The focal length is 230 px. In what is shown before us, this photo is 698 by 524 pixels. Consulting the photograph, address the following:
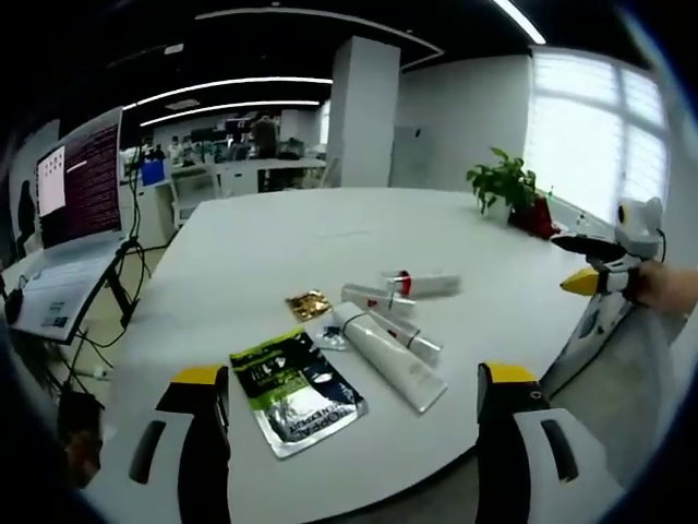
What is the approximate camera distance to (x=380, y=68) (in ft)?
7.432

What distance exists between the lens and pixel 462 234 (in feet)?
2.465

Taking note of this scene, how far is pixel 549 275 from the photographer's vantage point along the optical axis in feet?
1.737

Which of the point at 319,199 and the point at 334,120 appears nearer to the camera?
the point at 319,199

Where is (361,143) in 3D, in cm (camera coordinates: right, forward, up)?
(9.7, 278.7, 156.9)

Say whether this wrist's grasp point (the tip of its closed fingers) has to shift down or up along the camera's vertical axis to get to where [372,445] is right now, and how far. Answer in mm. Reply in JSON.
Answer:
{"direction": "down", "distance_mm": 140}

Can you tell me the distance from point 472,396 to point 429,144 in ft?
11.766

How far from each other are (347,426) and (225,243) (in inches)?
21.26

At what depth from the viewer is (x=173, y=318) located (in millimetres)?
306

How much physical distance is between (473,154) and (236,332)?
3.135m

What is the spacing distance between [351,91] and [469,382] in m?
3.113

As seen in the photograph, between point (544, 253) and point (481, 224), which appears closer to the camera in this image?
point (544, 253)

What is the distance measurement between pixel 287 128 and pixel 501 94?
513.7 centimetres

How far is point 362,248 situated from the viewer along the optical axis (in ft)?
1.924

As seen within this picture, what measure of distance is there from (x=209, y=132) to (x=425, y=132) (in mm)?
4563

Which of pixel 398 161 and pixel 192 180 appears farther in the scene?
pixel 398 161

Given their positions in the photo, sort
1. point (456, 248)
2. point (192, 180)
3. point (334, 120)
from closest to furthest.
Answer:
1. point (456, 248)
2. point (192, 180)
3. point (334, 120)

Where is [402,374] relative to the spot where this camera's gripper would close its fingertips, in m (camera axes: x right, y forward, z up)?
(0.062, 0.131, -0.087)

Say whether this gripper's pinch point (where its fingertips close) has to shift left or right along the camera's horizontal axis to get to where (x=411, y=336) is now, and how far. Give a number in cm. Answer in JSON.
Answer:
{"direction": "right", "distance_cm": 8.0}

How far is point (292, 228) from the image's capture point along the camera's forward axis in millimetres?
674

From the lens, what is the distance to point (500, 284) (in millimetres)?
473

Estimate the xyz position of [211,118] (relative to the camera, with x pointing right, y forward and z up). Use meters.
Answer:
(-3.504, 4.054, 3.519)

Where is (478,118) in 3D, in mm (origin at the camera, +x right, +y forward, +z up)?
(1579, 2221, 1829)

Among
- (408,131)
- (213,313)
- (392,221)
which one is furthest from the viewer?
(408,131)

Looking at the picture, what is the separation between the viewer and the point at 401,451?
17.8 centimetres

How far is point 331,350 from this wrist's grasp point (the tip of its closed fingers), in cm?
19.2

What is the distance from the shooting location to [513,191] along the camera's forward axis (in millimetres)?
826
